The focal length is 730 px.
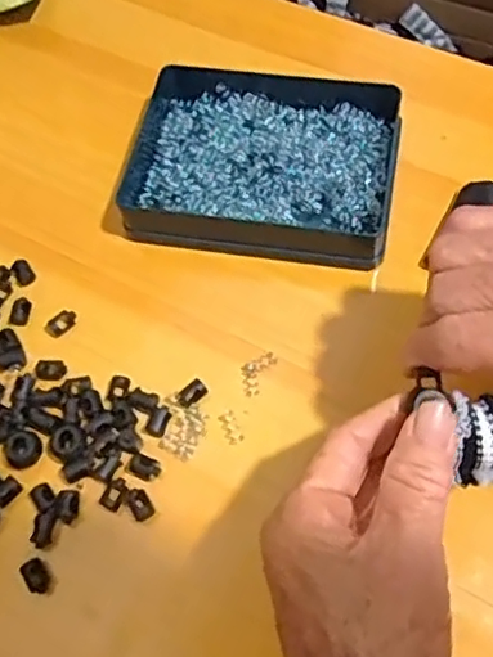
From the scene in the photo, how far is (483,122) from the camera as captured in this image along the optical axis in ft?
1.398

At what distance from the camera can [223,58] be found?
1.566 ft

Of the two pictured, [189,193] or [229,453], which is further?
[189,193]

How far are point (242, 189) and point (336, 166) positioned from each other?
5.6 cm

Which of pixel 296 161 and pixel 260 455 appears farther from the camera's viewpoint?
pixel 296 161

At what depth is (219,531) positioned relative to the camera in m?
0.343

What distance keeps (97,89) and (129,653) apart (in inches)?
13.27

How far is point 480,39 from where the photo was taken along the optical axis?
1.017 m

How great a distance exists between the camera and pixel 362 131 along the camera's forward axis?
416 millimetres

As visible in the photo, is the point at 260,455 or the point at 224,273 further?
the point at 224,273

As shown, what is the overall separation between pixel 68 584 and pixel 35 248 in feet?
0.604

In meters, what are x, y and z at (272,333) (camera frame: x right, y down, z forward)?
(0.014, 0.002, 0.383)

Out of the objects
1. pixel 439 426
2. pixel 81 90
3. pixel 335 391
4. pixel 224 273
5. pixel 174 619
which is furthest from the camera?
pixel 81 90

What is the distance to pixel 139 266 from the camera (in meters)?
0.411

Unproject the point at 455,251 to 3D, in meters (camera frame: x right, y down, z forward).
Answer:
(0.082, -0.031, 0.280)

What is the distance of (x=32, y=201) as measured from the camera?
438 mm

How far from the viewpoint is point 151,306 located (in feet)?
1.311

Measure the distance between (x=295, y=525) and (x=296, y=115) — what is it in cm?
26.0

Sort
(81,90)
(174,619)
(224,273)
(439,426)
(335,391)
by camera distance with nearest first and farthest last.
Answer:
1. (439,426)
2. (174,619)
3. (335,391)
4. (224,273)
5. (81,90)

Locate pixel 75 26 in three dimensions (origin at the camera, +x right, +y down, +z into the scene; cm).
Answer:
(-12.0, -21.3, 50.2)

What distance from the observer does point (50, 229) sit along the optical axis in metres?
0.427

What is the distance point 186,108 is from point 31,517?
0.811 feet

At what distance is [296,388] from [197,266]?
0.303 ft
